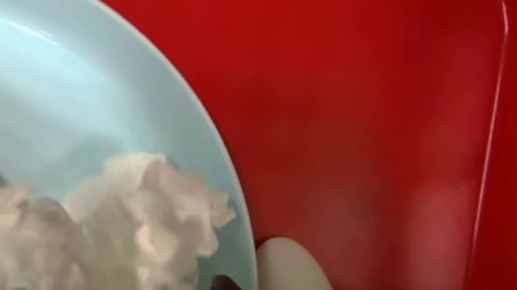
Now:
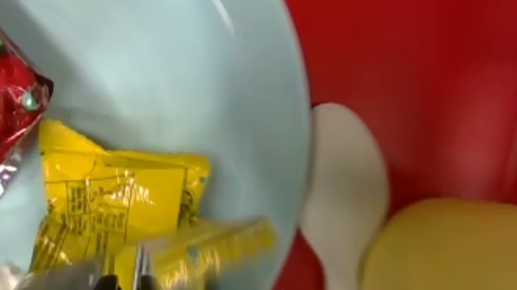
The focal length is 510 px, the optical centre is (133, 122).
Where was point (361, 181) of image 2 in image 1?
out of view
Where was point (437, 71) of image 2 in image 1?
[385, 198]
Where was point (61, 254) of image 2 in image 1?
out of view
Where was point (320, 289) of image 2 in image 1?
out of view
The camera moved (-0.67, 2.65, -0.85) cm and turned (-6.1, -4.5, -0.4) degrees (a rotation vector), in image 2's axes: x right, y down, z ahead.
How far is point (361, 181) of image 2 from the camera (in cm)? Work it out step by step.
In image 1: out of view, so can't triangulate
Depth by eye ≈ 16.7 cm
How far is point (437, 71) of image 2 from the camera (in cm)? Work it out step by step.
In image 1: (385, 198)
Lens distortion: small
Without the rotation = (385, 198) rotated by (6.1, 4.5, 0.4) degrees = (434, 147)
Parallax in y = 147 − 71 = 76 px
Pixels from centre = 147 − 122 = 25 px
Depth = (focal length × move down − pixels from centre × move ahead) ÷ parallax = (510 × 2.65 − 25 × (-0.85)) ÷ 76 = (1351.5 − (-21.25)) ÷ 76 = 1372.75 ÷ 76 = 18.1 cm
